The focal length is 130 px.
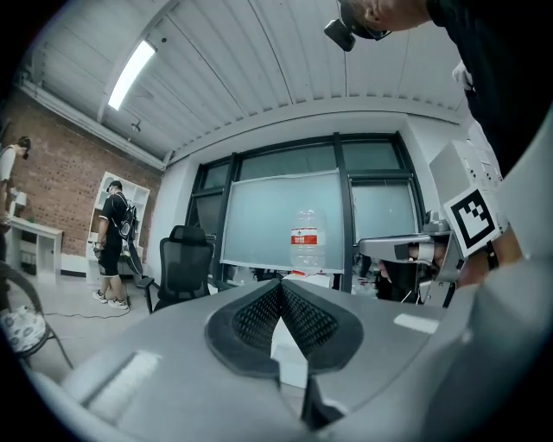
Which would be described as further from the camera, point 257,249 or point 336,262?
point 257,249

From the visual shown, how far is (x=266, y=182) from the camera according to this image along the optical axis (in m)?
1.78

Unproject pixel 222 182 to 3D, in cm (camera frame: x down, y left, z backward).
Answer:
(-63.5, 98.2, -216.1)

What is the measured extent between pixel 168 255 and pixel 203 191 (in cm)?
144.0

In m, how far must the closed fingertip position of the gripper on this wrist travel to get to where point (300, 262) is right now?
0.70

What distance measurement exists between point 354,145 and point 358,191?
73.9 centimetres

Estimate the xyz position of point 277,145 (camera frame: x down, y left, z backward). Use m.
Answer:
(-1.112, 0.004, -1.832)

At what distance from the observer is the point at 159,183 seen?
2.31 meters

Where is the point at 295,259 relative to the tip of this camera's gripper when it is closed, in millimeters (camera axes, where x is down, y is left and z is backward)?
(205, -99, -684)

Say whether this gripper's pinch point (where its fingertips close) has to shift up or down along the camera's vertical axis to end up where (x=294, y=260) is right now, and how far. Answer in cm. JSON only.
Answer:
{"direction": "down", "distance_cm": 21.2}

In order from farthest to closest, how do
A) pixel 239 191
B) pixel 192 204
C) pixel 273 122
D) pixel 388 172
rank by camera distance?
pixel 192 204 → pixel 239 191 → pixel 273 122 → pixel 388 172

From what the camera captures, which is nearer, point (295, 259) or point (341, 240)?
point (295, 259)

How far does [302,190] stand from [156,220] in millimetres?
2791

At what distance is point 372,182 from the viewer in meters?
1.31

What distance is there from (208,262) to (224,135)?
1.86m

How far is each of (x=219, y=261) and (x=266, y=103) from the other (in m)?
2.26

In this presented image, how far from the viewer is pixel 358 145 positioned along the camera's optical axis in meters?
1.51

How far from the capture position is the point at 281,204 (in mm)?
1625

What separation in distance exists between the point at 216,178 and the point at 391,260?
8.576 ft

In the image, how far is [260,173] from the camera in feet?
6.34

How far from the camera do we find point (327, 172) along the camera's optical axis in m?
1.51

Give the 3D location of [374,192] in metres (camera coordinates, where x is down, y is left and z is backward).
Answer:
(-0.292, -1.103, -1.281)

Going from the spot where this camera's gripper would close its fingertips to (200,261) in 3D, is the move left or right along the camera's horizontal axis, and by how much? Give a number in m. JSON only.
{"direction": "left", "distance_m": 0.748}

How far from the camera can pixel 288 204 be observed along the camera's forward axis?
1.59 meters

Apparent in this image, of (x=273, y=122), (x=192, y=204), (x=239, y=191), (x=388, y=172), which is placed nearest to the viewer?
(x=388, y=172)

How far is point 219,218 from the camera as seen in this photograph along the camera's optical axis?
180.2 centimetres
